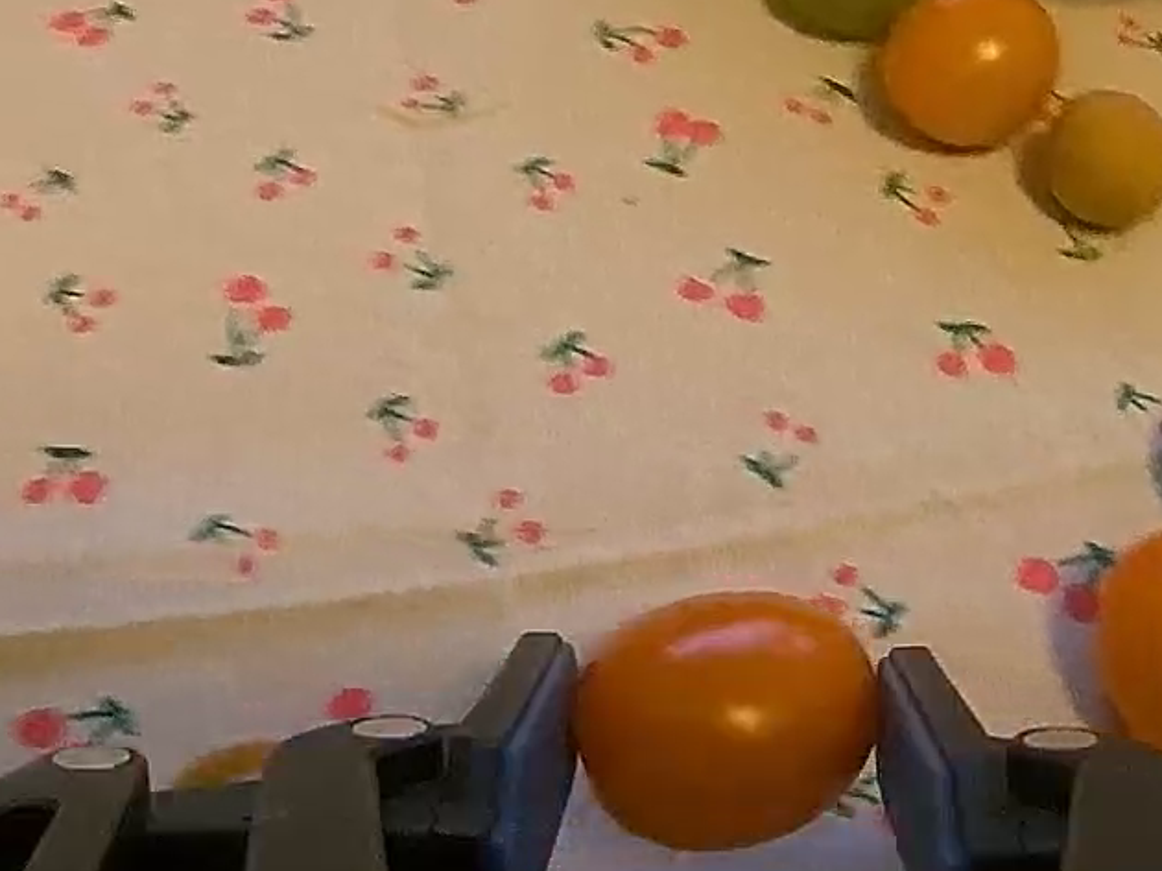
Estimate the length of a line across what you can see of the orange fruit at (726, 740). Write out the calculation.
Physical size ~ 2.7 cm
Edges: (726, 593), (726, 849)
Size in pixels = 849 - 593 = 256 px
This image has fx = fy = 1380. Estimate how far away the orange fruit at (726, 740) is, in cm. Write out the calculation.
Distance from the camera = focal length * physical size / size in pixels = 1380 * 2.7 / 256 = 14.6 cm
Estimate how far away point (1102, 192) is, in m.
0.245
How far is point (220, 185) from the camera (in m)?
0.237
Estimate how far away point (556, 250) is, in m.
0.237
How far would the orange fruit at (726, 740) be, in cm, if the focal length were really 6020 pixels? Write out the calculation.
Distance from the camera = focal length * physical size / size in pixels = 6020 * 2.7 / 256 = 63.5 cm
